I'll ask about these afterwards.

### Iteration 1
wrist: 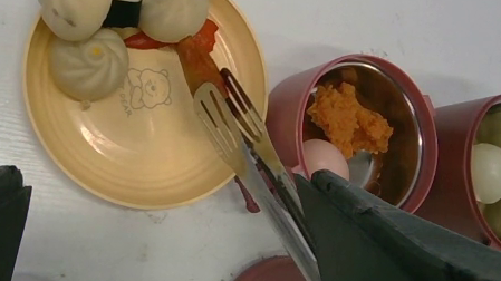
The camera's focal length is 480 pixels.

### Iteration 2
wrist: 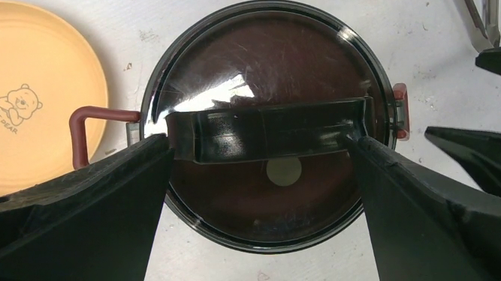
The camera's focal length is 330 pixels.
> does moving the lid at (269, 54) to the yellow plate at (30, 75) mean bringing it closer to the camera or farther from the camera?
Farther
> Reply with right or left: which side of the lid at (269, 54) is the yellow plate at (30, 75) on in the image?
Left
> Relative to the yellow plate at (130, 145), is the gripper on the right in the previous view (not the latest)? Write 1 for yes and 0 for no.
1
